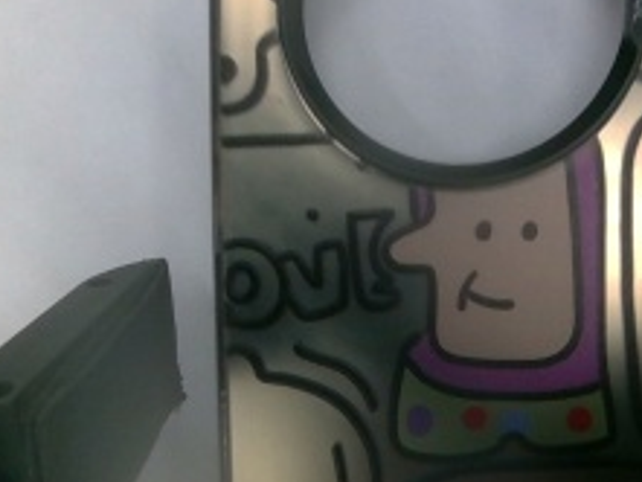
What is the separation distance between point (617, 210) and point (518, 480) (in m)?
0.04

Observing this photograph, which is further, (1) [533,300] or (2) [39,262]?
(2) [39,262]

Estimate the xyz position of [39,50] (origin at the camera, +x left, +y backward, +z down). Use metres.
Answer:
(0.050, -0.118, -0.034)

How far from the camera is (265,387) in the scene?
0.10 metres

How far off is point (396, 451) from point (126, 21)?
3.40 inches

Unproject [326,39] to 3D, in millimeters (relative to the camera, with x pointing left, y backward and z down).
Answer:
(-1, -108, -34)

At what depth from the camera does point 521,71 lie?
0.10m

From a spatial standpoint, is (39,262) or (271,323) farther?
(39,262)

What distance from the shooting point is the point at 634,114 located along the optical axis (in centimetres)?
8.8

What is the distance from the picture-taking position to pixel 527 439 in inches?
3.66

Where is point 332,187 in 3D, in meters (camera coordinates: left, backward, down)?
(-0.002, -0.098, -0.008)

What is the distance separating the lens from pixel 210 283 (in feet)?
0.38

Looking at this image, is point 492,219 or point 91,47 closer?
point 492,219

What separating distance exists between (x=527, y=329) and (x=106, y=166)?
0.255ft

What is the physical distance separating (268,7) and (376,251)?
4.1 cm

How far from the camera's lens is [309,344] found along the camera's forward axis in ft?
0.33

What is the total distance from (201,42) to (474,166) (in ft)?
0.17

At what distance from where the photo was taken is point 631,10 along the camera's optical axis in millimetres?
88

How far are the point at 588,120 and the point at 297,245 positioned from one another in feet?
0.16

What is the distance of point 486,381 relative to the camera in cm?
9.4

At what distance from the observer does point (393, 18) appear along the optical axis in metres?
0.11
